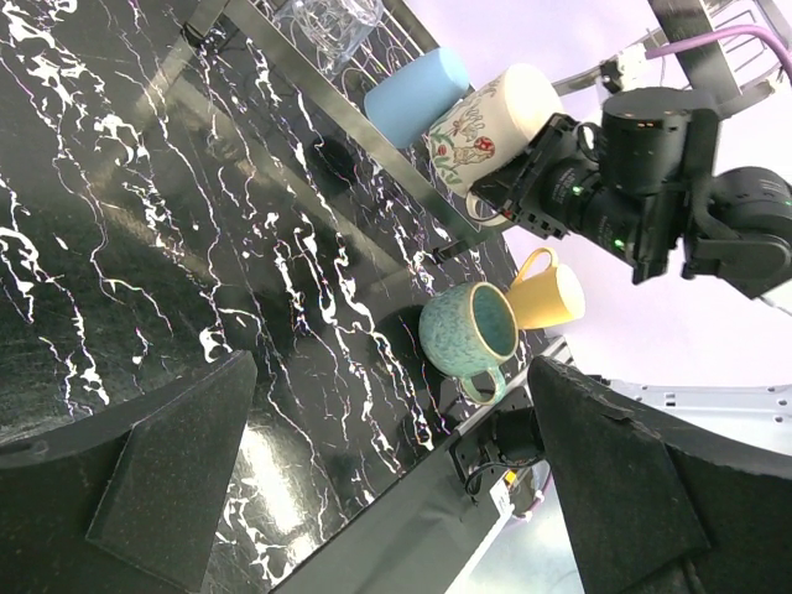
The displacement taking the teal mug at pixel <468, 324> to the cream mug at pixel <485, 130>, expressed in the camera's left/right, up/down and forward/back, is 10 mm right, 191 mm up and 48 mm back.
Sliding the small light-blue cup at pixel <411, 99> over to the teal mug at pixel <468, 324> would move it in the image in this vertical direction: down.
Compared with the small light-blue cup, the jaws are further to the left in the image.
